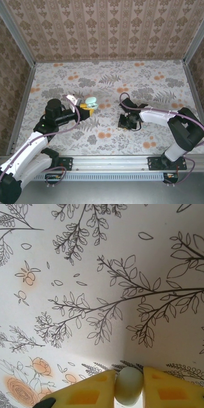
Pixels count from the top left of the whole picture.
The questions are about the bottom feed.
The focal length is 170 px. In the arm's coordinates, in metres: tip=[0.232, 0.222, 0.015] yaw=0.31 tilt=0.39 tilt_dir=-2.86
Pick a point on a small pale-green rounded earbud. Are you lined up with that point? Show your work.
Small pale-green rounded earbud: at (128, 387)
Going straight down, the gripper lands at: (128, 377)
Error right in the image ≈ 0.003 m
Error up in the image ≈ -0.001 m
Image right, in the arm's axes = (cos(yaw), sin(yaw)) = (cos(0.31), sin(0.31)) = (0.952, 0.305)
Image up, in the arm's axes = (-sin(yaw), cos(yaw)) = (-0.305, 0.952)
Move = error right × image right + error up × image up = 0.003 × (0.952, 0.305) + (-0.001) × (-0.305, 0.952) = (0.003, 0.000) m
Target = tip + move = (0.232, 0.222) + (0.003, 0.000) = (0.235, 0.222) m
Distance to move = √(0.003² + 0.000²) = 0.003 m
Lined up (within 0.02 m)? 0.003 < 0.02, so yes
